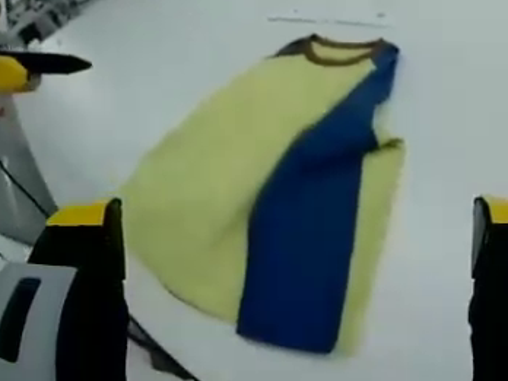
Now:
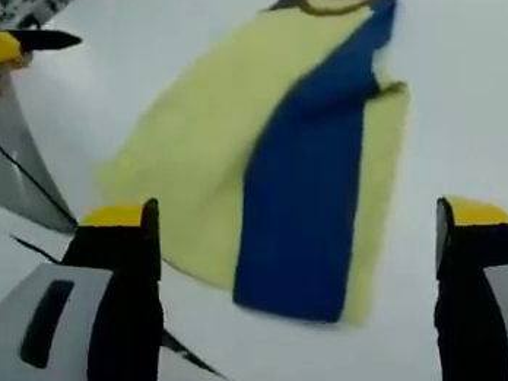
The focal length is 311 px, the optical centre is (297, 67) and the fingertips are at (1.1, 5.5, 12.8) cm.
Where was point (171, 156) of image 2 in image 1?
[179, 194]
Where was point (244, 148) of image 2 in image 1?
[250, 193]
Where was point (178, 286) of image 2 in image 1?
[185, 317]
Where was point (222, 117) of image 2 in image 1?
[229, 161]
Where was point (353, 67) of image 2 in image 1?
[355, 121]
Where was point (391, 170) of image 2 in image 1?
[386, 220]
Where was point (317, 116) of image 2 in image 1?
[319, 167]
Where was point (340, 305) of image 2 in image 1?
[334, 337]
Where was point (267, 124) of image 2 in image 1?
[273, 172]
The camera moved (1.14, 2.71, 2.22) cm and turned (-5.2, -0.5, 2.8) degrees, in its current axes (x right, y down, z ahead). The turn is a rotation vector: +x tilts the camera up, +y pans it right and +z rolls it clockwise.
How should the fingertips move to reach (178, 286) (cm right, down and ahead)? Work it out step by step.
Same point in image 1: (185, 317)
Lens distortion: significant, but it mostly cancels in the depth
Without the rotation = (185, 317) rotated by (5.2, 0.5, -2.8) degrees = (206, 278)
Parallax in x = 206 - 178 = 28 px
Pixels from centre = 206 - 297 = -91 px
Depth = (focal length * move right - pixels from centre * move ahead) / parallax = (311 * 1.14 - (-91) * 2.22) / 28 = (354.54 - (-202.02)) / 28 = 556.56 / 28 = 19.9 cm
Right of the camera ~ -10.0 cm
Down from the camera ~ 18.5 cm
Offset = (right, down, depth) - fingertips = (-10.0, 18.5, 19.9) - (1.1, 5.5, 12.8) = (-11.1, 13.0, 7.1) cm
If I closed now, would that point be between the fingertips? no
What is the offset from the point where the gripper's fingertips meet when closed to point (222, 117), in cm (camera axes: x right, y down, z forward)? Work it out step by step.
Same point in image 1: (229, 161)
Lens distortion: too large to triangulate
Depth ~ 34.1 cm
Right of the camera ~ -8.4 cm
Down from the camera ~ 5.7 cm
Offset = (right, down, depth) - fingertips = (-8.4, 5.7, 34.1) - (1.1, 5.5, 12.8) = (-9.5, 0.2, 21.3) cm
If I closed now, would that point be between the fingertips? no
